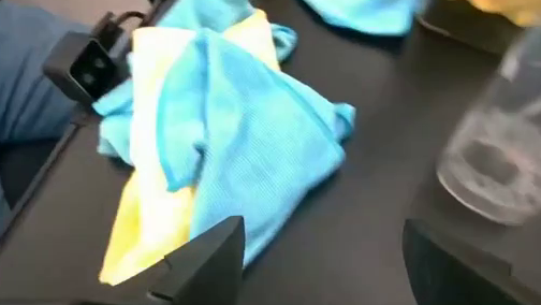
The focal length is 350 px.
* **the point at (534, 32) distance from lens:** 156 mm
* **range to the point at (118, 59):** 349 mm
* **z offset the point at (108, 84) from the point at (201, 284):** 267 mm
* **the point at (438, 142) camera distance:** 279 mm
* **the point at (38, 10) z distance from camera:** 713 mm
